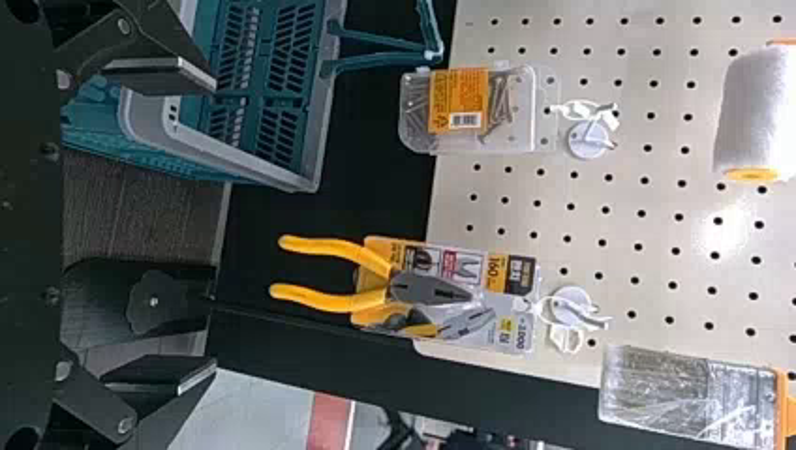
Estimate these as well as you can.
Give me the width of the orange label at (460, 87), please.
I'd say 5 cm.
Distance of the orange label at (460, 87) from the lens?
Maybe 37 cm.
